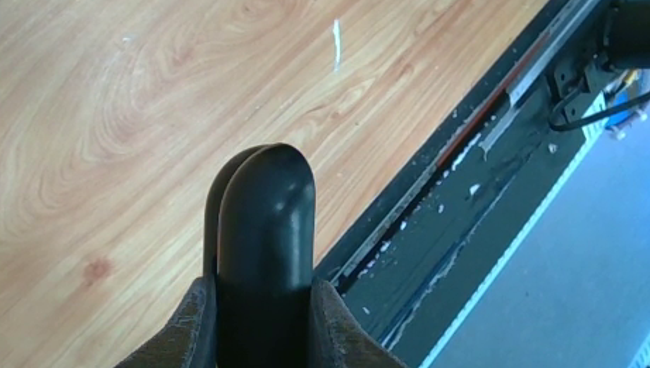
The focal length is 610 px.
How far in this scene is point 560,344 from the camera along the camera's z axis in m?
0.672

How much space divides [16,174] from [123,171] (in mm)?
56

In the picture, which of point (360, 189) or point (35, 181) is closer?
point (35, 181)

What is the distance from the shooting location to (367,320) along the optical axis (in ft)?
1.545

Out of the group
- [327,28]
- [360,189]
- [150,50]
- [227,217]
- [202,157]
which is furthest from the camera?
[360,189]

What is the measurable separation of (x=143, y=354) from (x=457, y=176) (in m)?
0.441

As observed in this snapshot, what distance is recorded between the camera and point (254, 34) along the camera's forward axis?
36.8 cm

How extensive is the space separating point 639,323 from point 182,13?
717 millimetres

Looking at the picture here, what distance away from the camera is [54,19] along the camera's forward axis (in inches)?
11.47

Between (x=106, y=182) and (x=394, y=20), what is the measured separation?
233mm

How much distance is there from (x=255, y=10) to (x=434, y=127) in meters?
0.185

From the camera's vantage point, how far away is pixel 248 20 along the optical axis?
0.363 metres

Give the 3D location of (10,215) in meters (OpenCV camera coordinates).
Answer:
(-0.157, 0.015, 0.290)

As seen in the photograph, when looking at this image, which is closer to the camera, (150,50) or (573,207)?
(150,50)

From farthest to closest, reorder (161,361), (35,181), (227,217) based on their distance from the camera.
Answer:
(35,181) > (227,217) > (161,361)

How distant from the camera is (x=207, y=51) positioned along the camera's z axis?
34.8 centimetres

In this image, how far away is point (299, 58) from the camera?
391 mm

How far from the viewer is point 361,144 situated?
438mm

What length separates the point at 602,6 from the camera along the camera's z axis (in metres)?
0.604

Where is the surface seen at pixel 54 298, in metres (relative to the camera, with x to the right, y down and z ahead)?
(-0.144, 0.061, 0.311)

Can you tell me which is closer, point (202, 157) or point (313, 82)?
point (202, 157)

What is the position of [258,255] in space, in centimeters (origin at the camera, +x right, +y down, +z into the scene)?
(-1.5, 1.6, 13.2)

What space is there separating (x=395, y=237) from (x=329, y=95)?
0.131 meters
